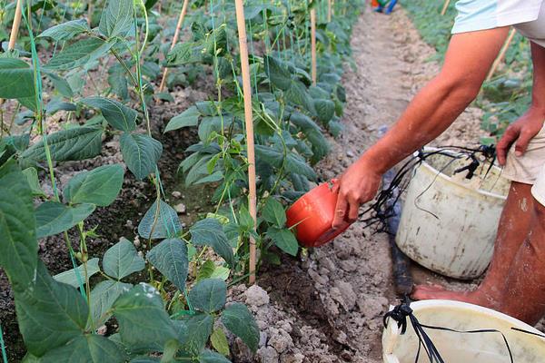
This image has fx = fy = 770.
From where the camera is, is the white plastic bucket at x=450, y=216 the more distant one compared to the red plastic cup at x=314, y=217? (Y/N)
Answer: Y
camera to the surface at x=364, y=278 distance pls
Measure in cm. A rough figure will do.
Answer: 210 cm
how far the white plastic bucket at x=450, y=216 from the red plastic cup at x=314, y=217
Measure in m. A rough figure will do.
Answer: 0.52 m
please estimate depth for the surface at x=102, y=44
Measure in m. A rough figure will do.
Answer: 1.28 m
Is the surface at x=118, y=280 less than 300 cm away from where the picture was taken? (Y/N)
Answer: Y
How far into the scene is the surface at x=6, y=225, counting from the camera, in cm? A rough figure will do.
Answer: 105 cm
